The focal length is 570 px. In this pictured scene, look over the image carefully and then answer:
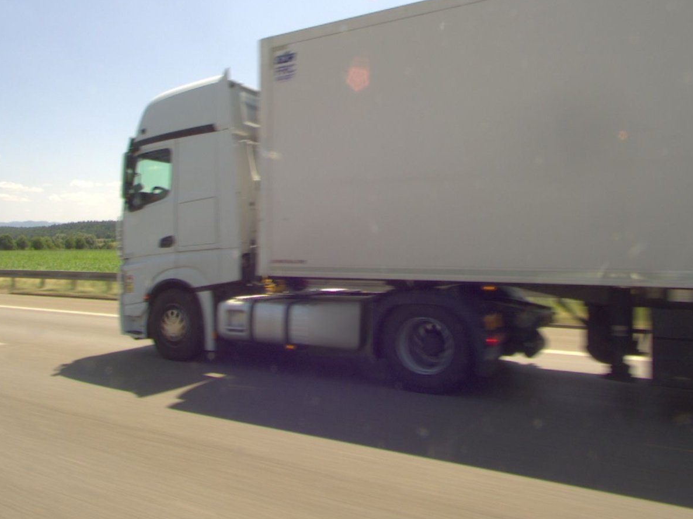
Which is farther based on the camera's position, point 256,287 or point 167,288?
point 167,288

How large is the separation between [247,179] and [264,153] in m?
0.40

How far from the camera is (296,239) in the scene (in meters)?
6.88

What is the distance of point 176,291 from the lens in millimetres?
7910

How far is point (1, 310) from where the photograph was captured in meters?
14.6

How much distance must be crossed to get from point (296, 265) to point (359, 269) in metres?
0.91

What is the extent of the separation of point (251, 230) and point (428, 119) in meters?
2.63

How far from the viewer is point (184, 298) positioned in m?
7.82

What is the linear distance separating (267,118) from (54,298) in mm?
14362

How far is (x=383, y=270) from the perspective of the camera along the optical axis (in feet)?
20.6

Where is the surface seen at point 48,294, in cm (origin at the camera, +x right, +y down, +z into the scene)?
(-1046, 117, 1972)

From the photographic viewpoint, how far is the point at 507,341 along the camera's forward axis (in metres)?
5.94

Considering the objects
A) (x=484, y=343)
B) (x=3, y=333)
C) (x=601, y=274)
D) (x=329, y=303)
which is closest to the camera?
(x=601, y=274)

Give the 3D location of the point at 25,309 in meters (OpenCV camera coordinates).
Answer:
(-8.49, 1.27, 14.85)

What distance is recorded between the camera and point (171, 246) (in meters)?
7.99

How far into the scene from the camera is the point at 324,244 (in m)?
6.66

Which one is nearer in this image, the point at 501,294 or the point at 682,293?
the point at 682,293

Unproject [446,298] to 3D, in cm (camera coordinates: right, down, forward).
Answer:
(118, 44, 681)

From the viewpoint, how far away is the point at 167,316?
7972 millimetres

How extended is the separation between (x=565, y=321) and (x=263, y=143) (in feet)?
13.2

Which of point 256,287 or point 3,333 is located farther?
point 3,333

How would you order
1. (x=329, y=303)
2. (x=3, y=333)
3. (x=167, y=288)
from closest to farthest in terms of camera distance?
(x=329, y=303)
(x=167, y=288)
(x=3, y=333)

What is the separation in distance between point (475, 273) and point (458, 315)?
0.79 meters
